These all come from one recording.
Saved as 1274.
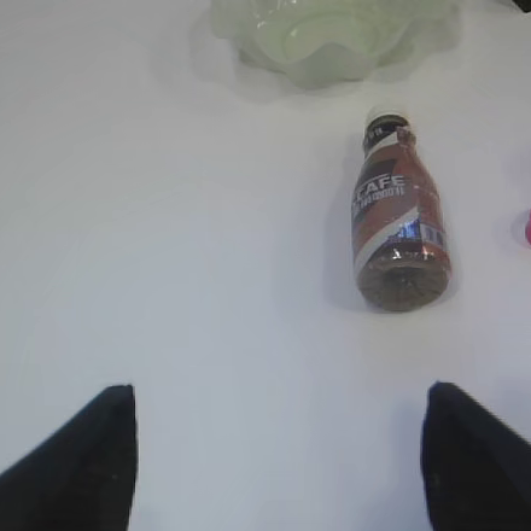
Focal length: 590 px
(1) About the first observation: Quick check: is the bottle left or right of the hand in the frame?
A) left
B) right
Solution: B
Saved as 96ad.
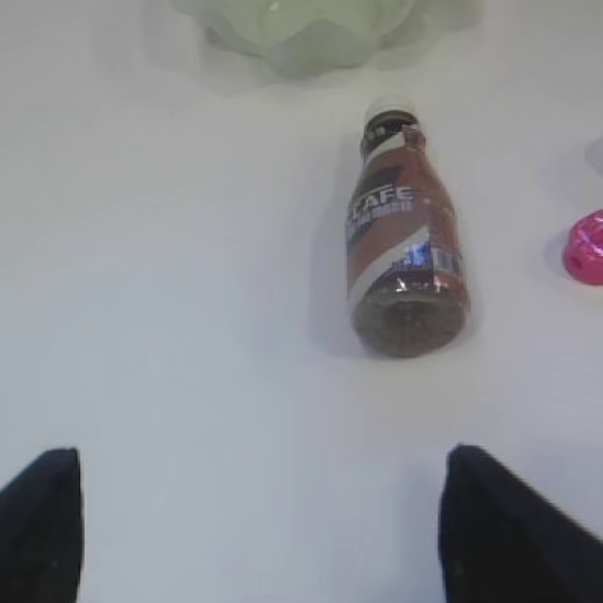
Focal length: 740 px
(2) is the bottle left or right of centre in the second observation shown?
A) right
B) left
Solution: A
